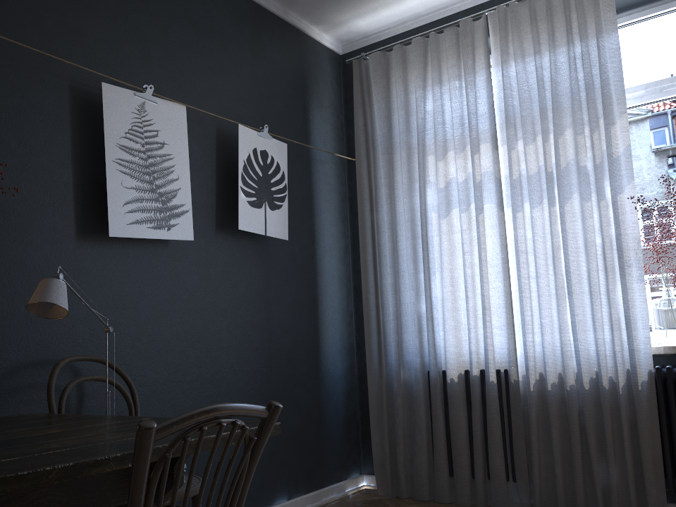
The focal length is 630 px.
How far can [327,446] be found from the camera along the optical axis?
3765 mm

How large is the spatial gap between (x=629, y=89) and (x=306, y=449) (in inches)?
107

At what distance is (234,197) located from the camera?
3361 mm

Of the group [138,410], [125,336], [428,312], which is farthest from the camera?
[428,312]

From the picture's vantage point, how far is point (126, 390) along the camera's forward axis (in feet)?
8.69

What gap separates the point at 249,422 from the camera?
5.18 feet

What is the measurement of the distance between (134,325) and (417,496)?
76.5 inches

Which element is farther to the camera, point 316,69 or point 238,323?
point 316,69

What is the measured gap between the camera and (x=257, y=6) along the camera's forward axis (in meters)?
3.74

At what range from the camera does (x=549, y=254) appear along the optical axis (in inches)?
131

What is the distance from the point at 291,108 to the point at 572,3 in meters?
1.68

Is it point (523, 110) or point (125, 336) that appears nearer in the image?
point (125, 336)

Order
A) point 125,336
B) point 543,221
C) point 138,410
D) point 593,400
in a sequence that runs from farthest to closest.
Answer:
point 543,221
point 593,400
point 125,336
point 138,410

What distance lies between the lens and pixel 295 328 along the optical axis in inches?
144

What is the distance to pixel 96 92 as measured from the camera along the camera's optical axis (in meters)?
2.72

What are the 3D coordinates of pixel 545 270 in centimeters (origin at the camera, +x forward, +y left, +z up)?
(329, -109, -9)

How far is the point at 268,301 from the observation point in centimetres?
349

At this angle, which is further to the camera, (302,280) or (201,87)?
(302,280)

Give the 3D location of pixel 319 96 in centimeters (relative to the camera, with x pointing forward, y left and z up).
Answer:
(417, 12, 104)

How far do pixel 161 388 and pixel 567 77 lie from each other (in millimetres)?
2600

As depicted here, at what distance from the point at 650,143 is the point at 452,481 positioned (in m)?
2.17

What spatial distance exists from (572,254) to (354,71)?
73.2 inches

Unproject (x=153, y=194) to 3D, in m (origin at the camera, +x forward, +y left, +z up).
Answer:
(2.79, 0.82, 0.26)
